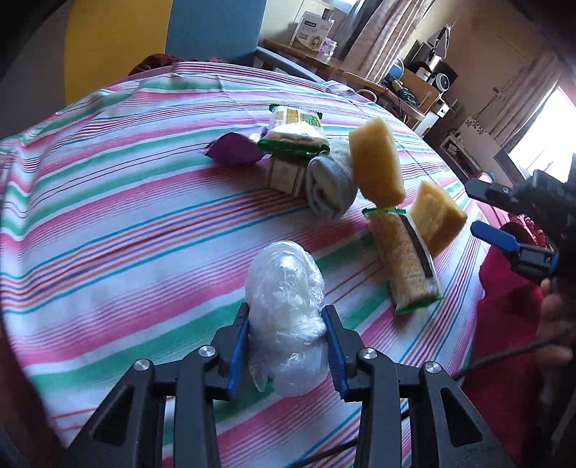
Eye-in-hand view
Operator: What's the depth to the point at (389,212)?
Robot: Approximately 19.5cm.
Operator: what is the distance from camera to the point at (452,117) minus the distance to the point at (298,391)
Robot: Approximately 155.6cm.
Operator: How far is it from the point at (452,117) over to the point at (389,212)?
Robot: Approximately 276.4cm.
Operator: How far does the camera sit from the point at (113,171)?
Robot: Approximately 14.0cm.
Operator: Determine the distance from the point at (266,190) to the point at (113,171).
Robot: Approximately 14.2cm.
